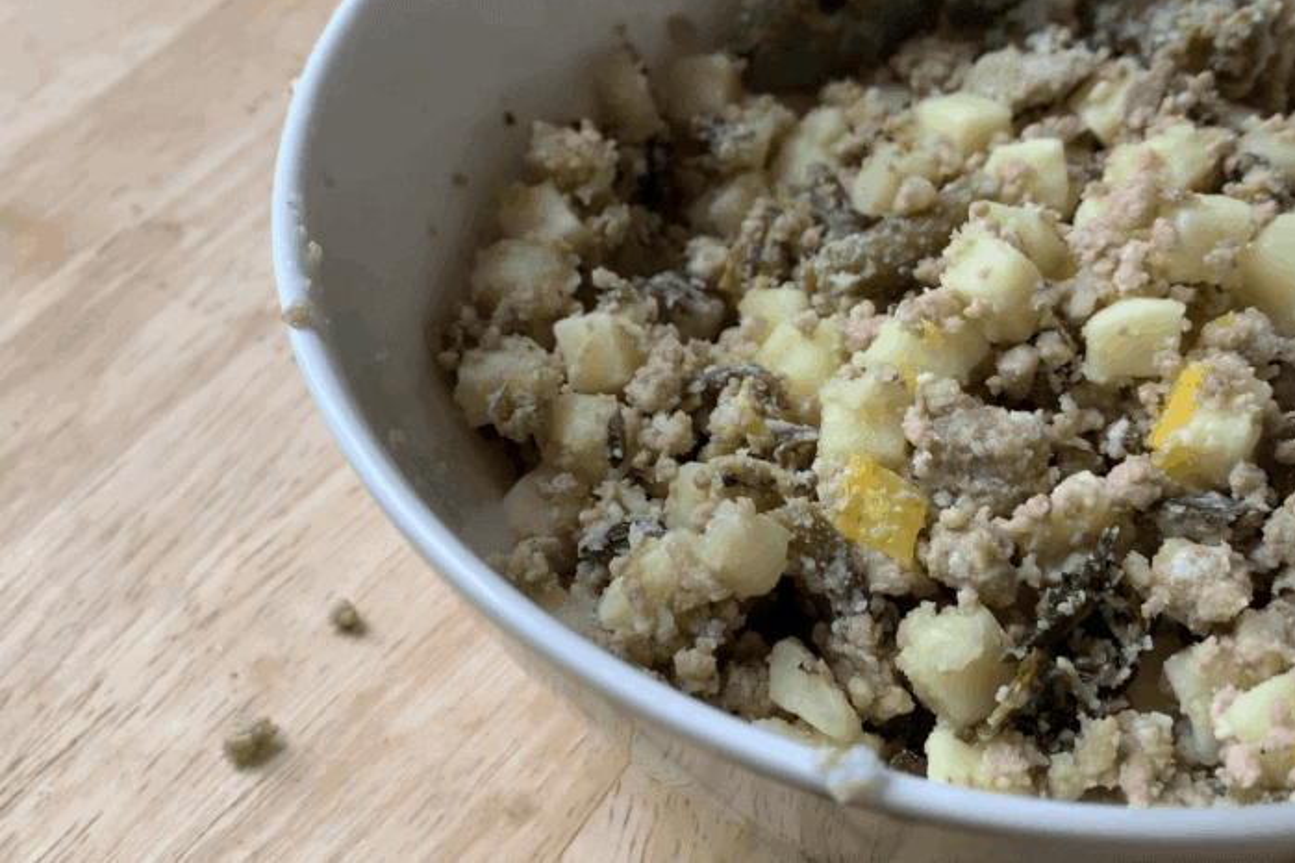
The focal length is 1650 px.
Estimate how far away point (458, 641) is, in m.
0.29
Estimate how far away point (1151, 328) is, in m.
0.25
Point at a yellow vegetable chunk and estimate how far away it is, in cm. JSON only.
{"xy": [1294, 269], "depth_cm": 26.2}
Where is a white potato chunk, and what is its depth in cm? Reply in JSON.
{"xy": [1173, 154], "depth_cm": 28.0}
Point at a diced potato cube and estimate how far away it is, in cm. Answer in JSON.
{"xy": [927, 350], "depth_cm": 25.6}
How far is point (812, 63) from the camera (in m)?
0.32
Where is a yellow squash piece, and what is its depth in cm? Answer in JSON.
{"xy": [879, 508], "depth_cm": 24.5}
